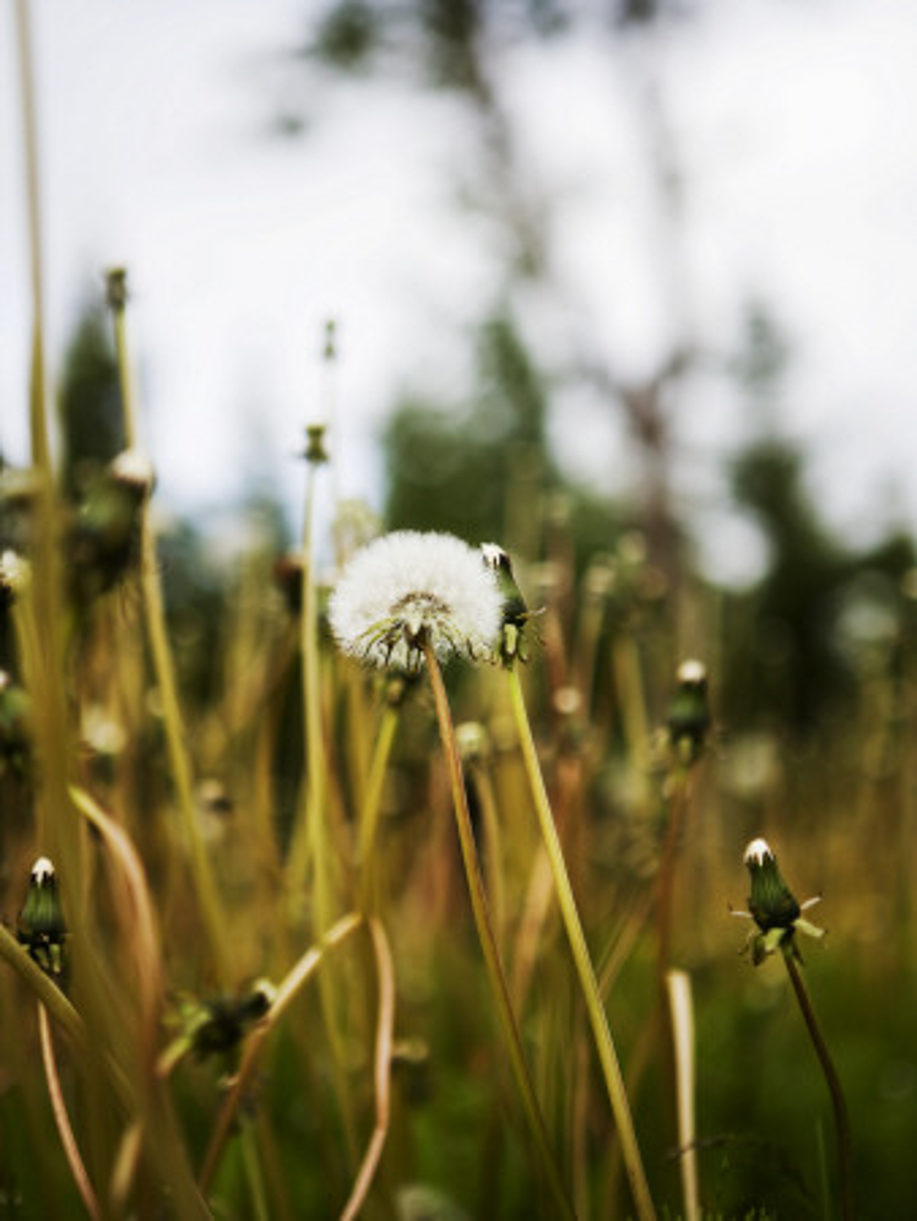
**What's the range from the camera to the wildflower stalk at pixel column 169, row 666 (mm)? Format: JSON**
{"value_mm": 457}

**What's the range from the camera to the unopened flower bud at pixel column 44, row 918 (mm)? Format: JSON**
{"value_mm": 363}

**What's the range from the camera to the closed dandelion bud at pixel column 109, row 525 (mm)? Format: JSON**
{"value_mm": 321}

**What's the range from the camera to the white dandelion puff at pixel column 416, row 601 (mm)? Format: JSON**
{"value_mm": 376}

